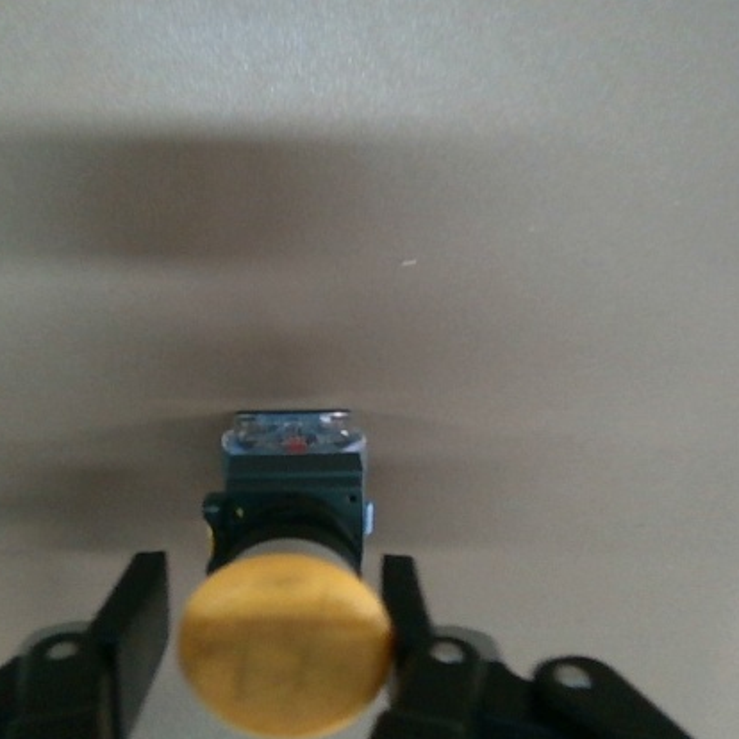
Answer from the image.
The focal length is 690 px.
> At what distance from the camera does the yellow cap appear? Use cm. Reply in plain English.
The z-distance from the camera to the yellow cap is 12.0cm.
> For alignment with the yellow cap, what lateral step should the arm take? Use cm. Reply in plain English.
The left/right gap between the gripper fingers and the yellow cap measures 0.4cm right.
